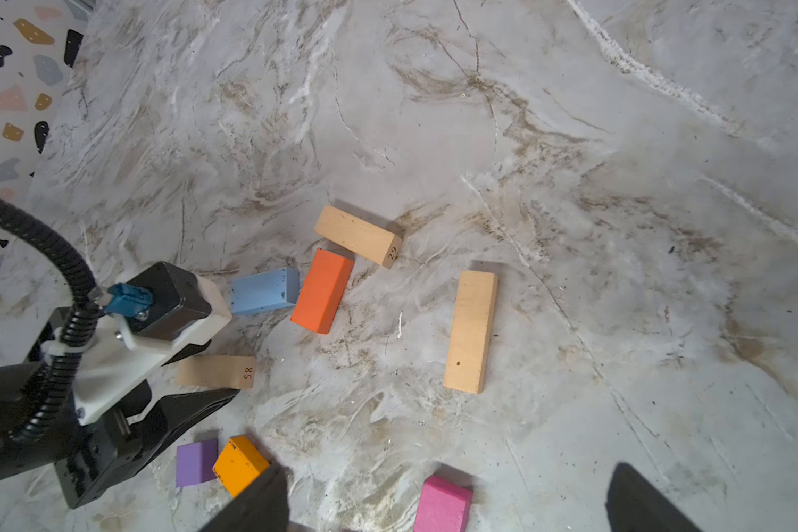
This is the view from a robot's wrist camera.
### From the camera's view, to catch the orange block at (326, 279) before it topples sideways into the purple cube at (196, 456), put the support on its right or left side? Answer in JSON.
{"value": "left"}

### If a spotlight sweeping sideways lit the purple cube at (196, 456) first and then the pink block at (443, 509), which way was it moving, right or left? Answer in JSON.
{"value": "right"}

